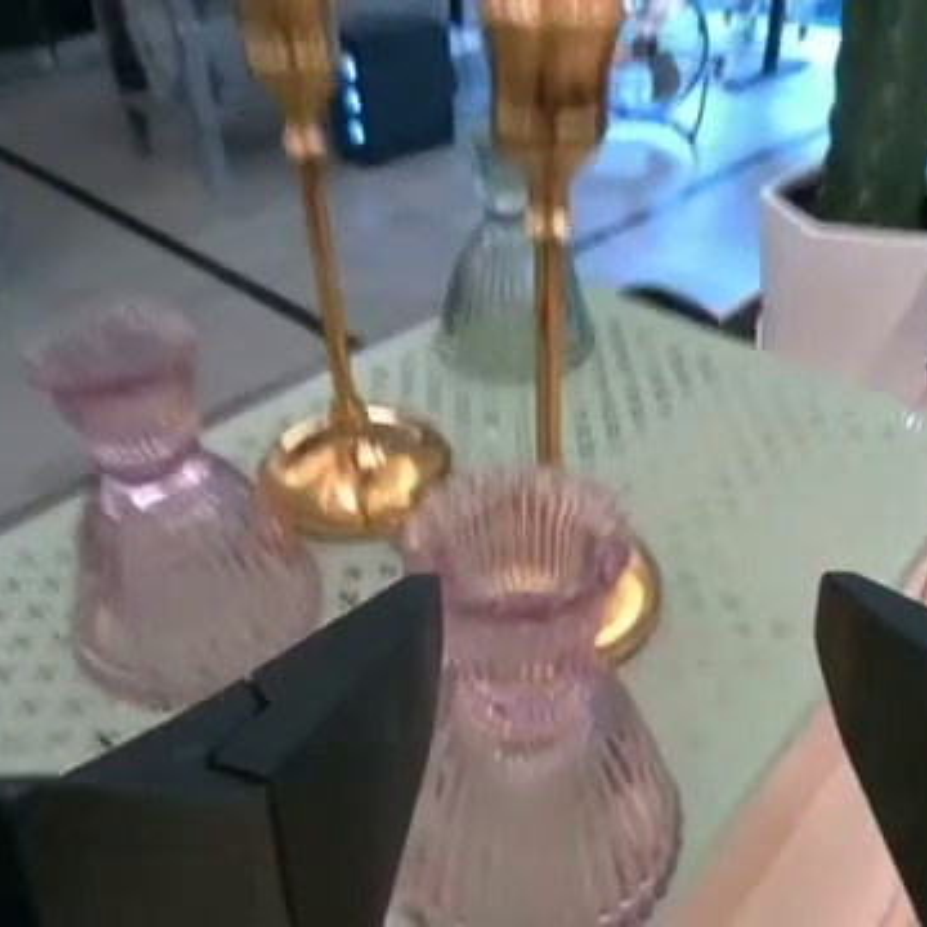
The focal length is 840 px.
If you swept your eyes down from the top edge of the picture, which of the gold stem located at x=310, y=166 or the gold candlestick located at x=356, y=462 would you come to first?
the gold stem
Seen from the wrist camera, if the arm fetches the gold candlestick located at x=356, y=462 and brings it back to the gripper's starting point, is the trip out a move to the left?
yes
